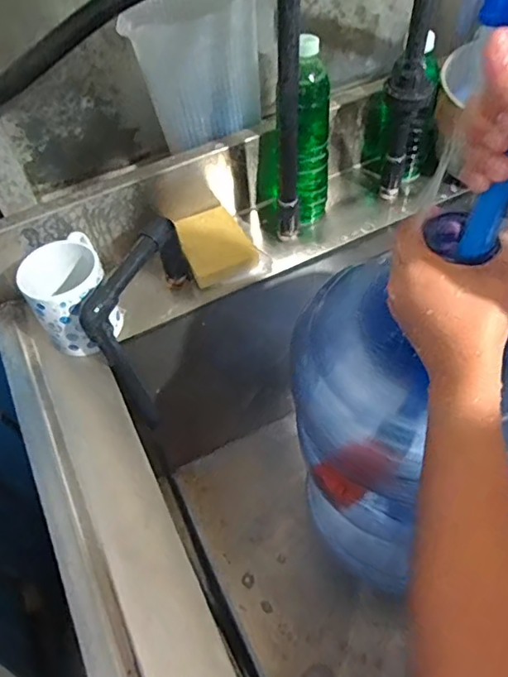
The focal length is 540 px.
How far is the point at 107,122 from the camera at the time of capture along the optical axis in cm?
68.1

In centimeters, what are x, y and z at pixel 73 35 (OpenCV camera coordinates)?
(-17.8, -29.8, 52.8)

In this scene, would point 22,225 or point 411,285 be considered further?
point 22,225

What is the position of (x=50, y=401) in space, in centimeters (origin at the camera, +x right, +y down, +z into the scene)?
(-20.7, 6.4, 54.4)

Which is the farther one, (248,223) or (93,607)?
(248,223)

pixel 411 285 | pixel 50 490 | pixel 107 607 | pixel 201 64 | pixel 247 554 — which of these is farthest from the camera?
pixel 247 554

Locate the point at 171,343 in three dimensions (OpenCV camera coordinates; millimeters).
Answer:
(-105, 6, 686)

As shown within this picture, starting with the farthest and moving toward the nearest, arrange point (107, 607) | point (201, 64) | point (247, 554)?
point (247, 554)
point (201, 64)
point (107, 607)

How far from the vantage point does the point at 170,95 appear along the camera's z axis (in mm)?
583

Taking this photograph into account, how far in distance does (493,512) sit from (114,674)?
29.6 cm

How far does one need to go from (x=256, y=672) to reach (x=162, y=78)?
712 millimetres

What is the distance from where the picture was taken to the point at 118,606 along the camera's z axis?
1.416 ft

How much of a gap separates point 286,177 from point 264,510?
493 millimetres

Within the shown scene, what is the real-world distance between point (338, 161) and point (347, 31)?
0.613 feet

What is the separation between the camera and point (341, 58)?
0.768 m

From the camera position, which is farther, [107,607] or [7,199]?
[7,199]

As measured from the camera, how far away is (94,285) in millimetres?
529

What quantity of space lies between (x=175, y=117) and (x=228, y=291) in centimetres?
20.5

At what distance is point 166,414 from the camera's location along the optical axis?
0.835 m

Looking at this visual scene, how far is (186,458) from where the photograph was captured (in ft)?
2.815

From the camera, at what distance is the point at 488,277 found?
1.188 ft

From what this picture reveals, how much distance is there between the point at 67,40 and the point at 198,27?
0.443 ft

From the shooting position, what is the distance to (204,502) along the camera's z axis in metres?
0.823
